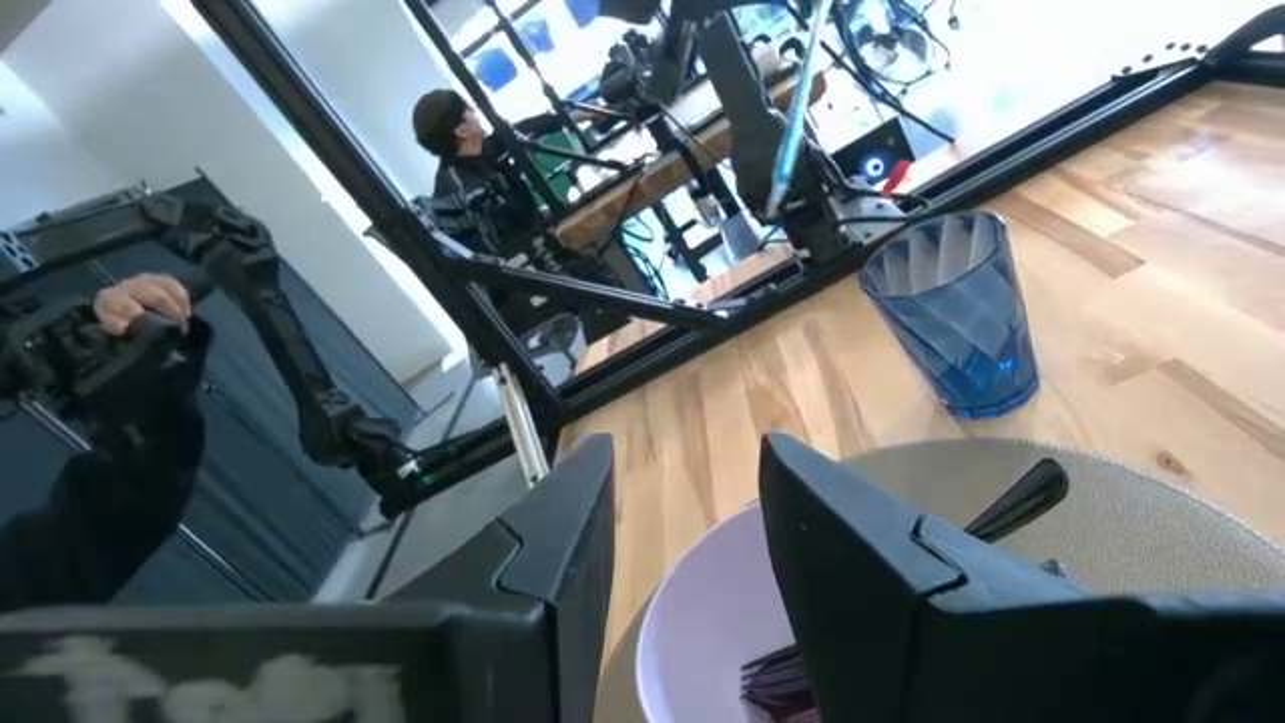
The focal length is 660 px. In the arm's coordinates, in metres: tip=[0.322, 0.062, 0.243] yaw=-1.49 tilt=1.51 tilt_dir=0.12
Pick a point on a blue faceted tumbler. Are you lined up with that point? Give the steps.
Blue faceted tumbler: at (978, 328)
Spot straight below the gripper: below the picture
Gap right in the picture ≈ 0.108 m
Gap up in the picture ≈ 0.265 m
Picture right, in the arm's axes = (cos(yaw), sin(yaw)) = (cos(-1.49), sin(-1.49)) = (0.081, -0.997)
Picture up, in the arm's axes = (-sin(yaw), cos(yaw)) = (0.997, 0.081)
Move = gap right × picture right + gap up × picture up = 0.108 × (0.081, -0.997) + 0.265 × (0.997, 0.081) = (0.273, -0.086) m
Goal = tip + move = (0.322, 0.062) + (0.273, -0.086) = (0.595, -0.024) m
Distance to move = √(0.273² + (-0.086)²) = 0.286 m
Lined up (within 0.02 m)? 0.286 ≥ 0.02, so no
